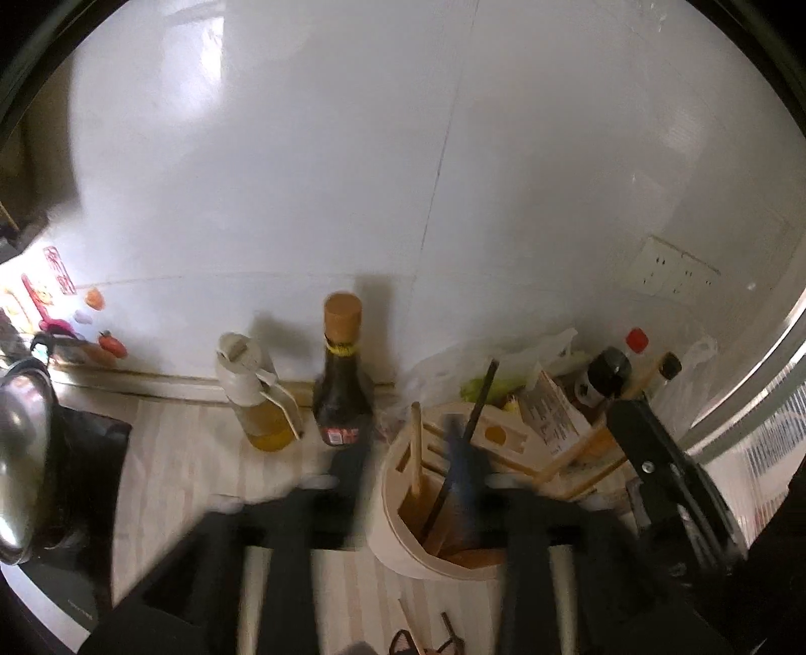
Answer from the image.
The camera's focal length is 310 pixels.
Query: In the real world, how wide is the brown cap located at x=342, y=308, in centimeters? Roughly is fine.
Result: 3 cm
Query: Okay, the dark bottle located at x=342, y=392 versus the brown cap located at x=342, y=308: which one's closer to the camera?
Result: the brown cap
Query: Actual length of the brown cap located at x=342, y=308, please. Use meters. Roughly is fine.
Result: 0.04 m
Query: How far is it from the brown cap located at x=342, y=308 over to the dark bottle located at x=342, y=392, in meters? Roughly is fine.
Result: 0.10 m
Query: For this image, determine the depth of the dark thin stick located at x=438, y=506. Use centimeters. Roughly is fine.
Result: 19 cm
